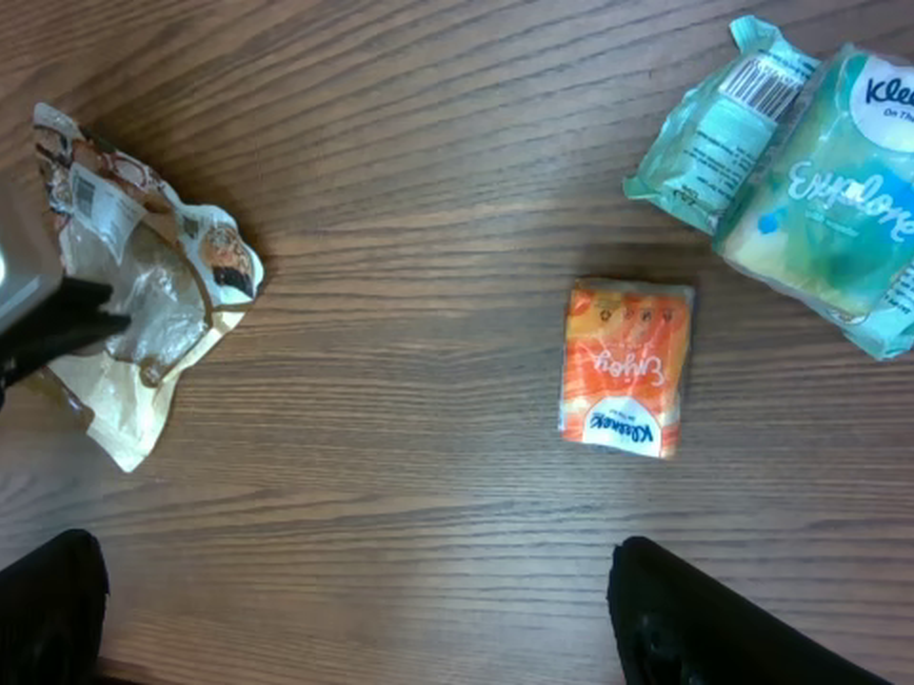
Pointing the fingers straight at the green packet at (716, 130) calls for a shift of 5.1 in to the right and 1.8 in up.
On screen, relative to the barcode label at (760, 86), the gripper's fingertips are lower.
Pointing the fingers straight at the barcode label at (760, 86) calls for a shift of 5.6 in to the right and 2.5 in up.
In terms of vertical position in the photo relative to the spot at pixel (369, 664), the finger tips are further up.
